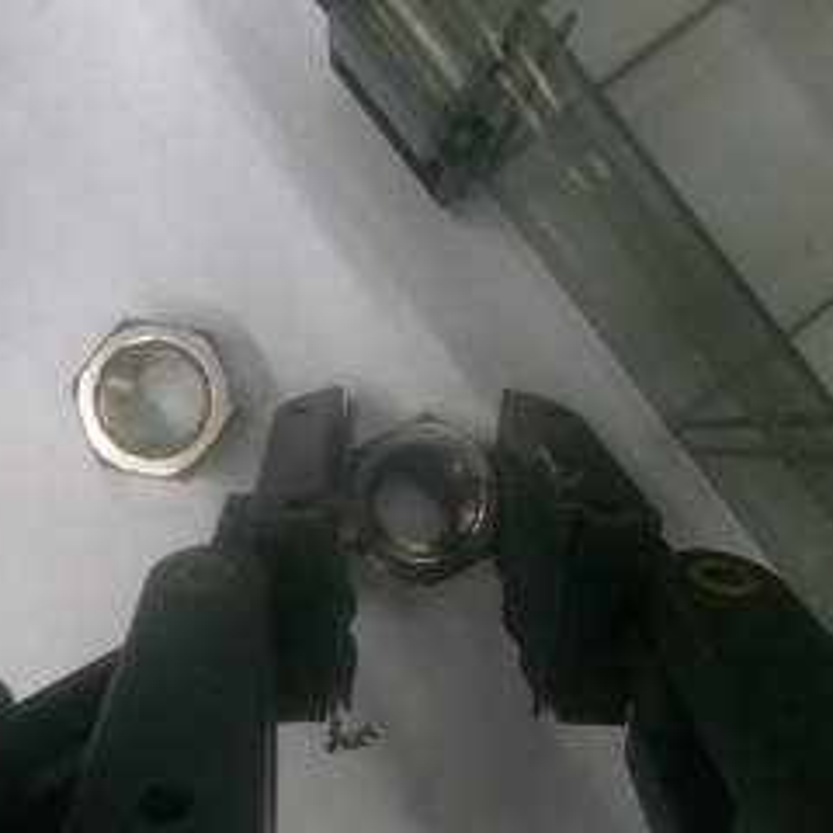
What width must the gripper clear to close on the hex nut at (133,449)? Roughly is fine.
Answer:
0.02 m
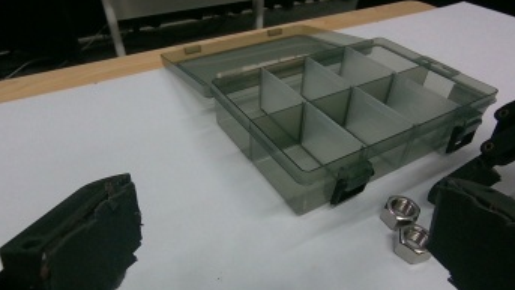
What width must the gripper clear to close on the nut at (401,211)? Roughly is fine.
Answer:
0.02 m
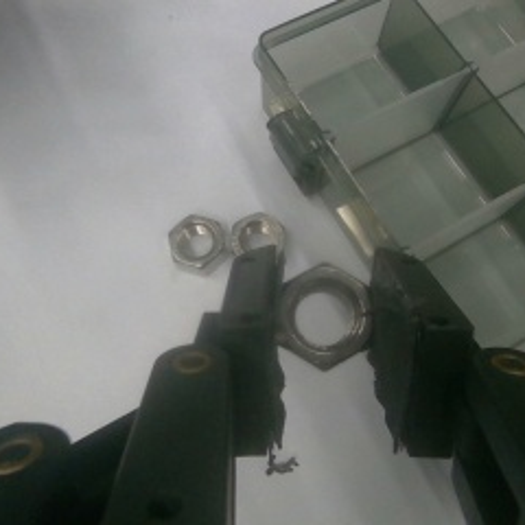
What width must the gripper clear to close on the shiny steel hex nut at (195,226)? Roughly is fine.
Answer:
0.02 m
